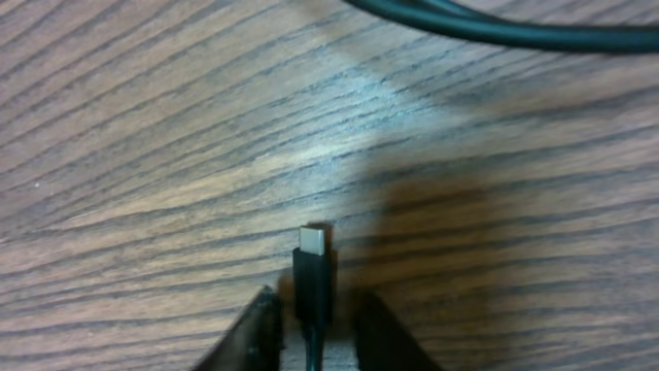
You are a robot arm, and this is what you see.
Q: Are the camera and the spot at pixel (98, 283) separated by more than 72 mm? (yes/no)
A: Yes.
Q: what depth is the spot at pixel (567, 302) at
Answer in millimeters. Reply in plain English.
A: That's 87 mm.
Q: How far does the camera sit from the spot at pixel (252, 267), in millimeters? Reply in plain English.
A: The spot at pixel (252, 267) sits about 105 mm away.
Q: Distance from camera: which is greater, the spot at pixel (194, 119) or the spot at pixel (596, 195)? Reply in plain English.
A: It would be the spot at pixel (194, 119).
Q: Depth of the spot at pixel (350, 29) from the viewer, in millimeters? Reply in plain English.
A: The depth is 95 mm.
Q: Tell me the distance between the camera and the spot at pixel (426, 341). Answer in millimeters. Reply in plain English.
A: About 95 mm.
